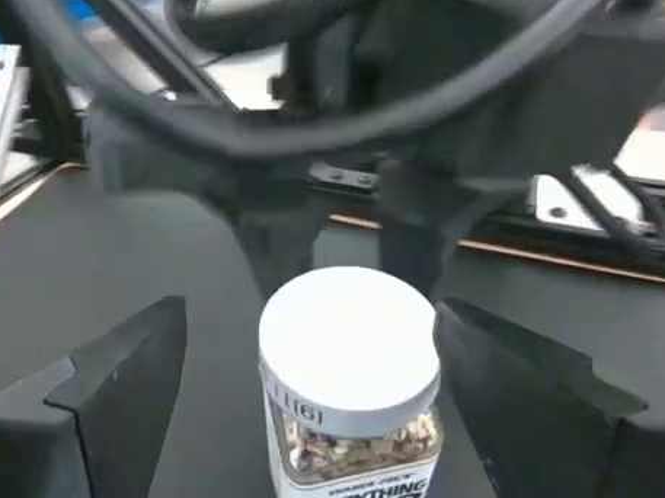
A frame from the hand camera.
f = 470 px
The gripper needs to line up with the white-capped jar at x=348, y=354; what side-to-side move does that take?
0.3 in right
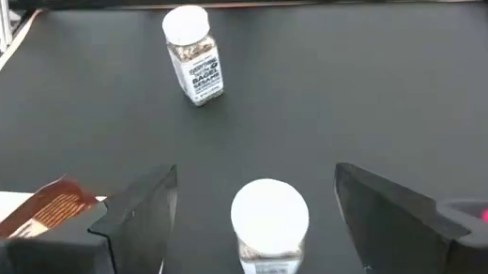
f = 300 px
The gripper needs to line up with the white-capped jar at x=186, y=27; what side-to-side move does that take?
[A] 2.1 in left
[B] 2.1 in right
A
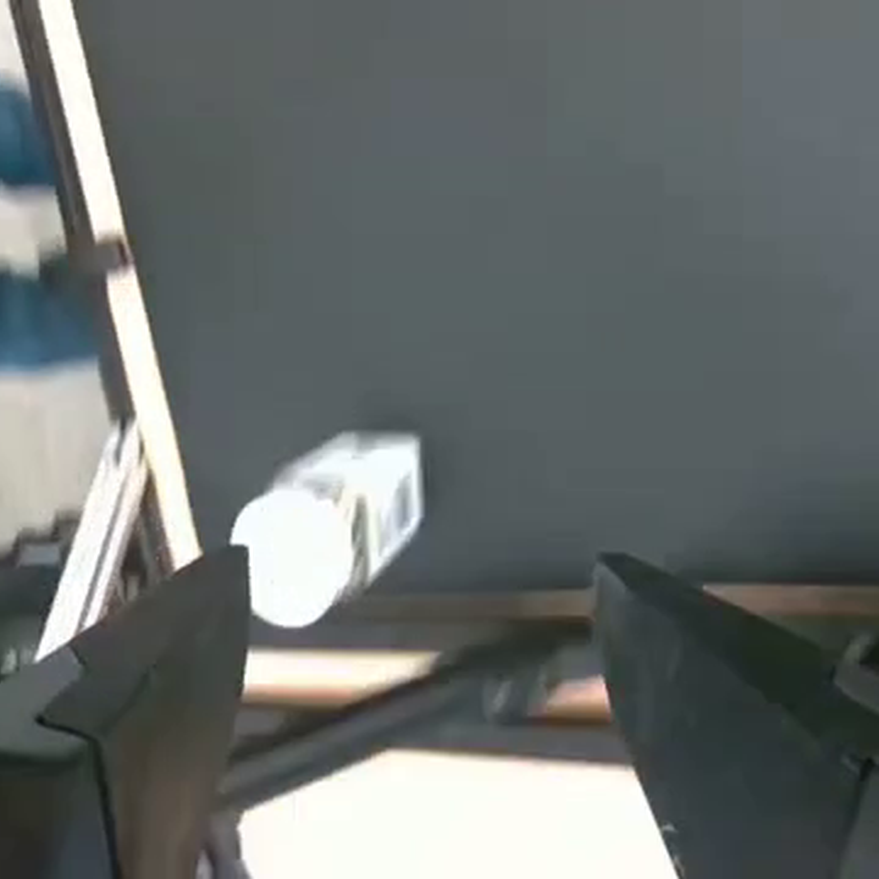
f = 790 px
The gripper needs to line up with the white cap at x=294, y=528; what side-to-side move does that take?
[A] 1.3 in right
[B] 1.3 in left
B
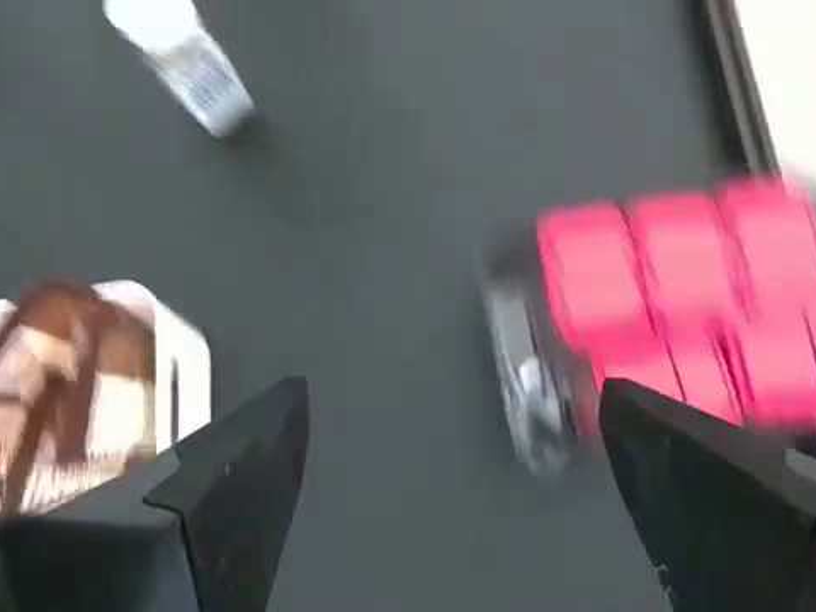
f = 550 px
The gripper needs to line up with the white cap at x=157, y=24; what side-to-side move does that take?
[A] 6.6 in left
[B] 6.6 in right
A
